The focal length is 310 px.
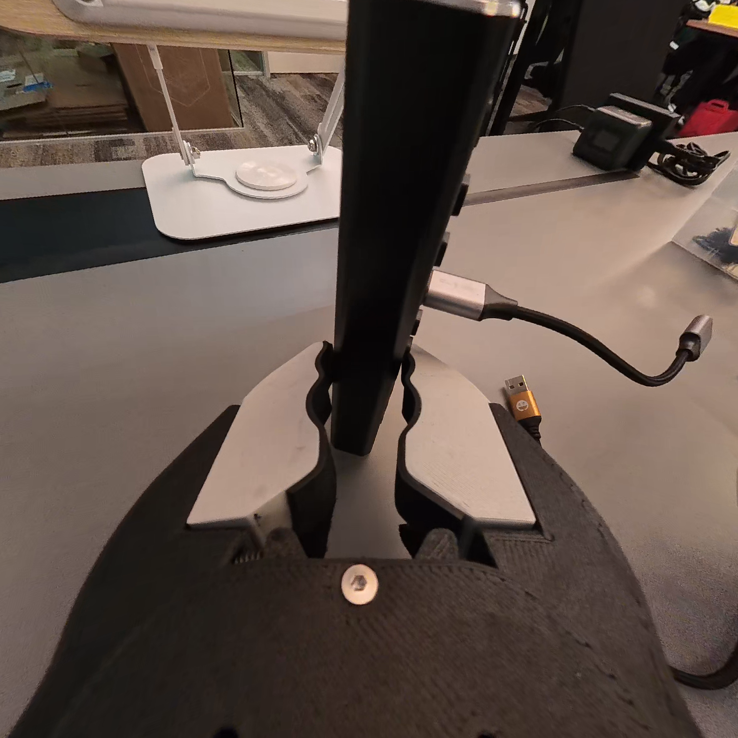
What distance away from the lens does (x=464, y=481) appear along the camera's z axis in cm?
7.1

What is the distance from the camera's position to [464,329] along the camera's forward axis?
0.790 ft

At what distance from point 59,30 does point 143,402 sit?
193 mm

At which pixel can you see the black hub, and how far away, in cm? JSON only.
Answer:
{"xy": [407, 223], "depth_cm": 6.4}

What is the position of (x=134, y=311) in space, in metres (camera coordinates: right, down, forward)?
(-0.162, -0.040, 0.214)

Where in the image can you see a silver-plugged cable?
(459, 297)

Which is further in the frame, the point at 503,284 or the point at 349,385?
the point at 503,284

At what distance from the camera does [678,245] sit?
360 mm

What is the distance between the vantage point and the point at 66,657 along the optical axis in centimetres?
4.5

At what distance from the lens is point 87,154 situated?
174.3 centimetres

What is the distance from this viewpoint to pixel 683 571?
0.517 feet

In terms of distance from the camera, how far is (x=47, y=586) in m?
0.127

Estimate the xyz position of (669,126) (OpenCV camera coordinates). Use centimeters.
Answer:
(42.4, -34.3, 43.7)

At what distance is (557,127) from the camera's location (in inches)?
27.17

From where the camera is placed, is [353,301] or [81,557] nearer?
[353,301]

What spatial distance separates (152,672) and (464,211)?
0.403 meters

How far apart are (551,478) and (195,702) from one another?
0.073 metres

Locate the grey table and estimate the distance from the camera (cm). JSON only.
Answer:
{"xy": [160, 359], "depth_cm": 19.4}

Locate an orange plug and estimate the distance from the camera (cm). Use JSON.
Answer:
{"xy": [523, 401], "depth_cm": 19.5}

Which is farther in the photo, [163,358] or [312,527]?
[163,358]

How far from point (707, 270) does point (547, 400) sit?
0.303 metres
